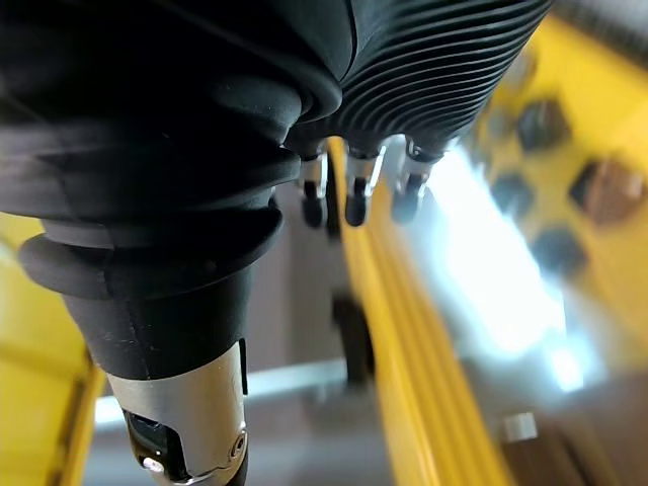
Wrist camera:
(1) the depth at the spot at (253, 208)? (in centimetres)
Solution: 6.5 cm
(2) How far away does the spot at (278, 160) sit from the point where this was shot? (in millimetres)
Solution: 62 mm
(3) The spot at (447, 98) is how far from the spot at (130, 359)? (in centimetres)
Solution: 10.0 cm
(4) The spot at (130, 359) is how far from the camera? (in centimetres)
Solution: 6.6 cm
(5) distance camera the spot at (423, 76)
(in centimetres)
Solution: 7.1 cm
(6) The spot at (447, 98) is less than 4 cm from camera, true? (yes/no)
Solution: no
